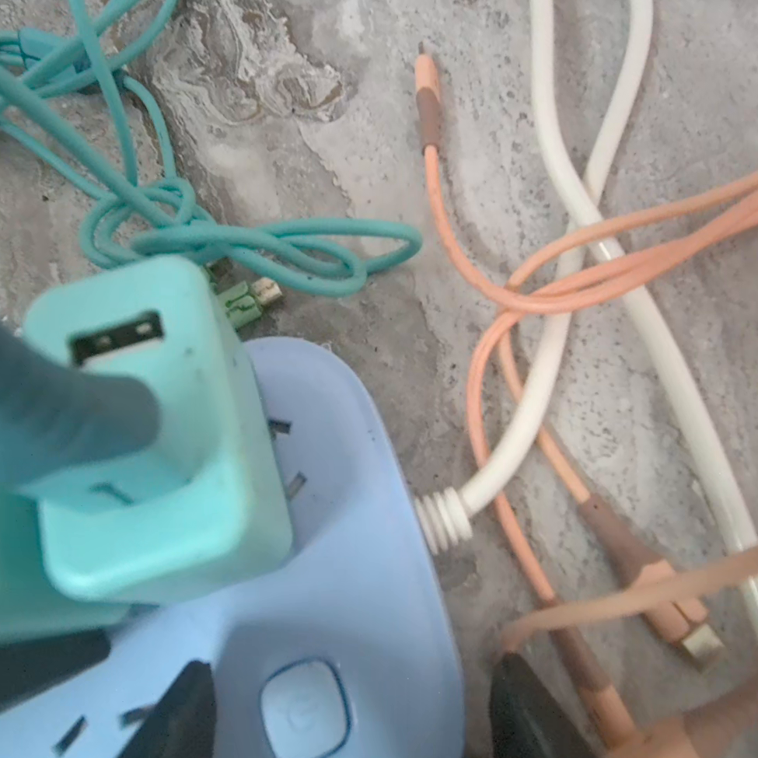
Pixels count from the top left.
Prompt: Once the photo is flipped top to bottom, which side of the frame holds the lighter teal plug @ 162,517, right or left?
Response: left

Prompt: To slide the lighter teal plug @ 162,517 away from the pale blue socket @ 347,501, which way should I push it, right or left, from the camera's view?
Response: left

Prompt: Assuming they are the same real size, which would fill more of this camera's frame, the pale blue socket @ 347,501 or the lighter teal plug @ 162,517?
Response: the lighter teal plug

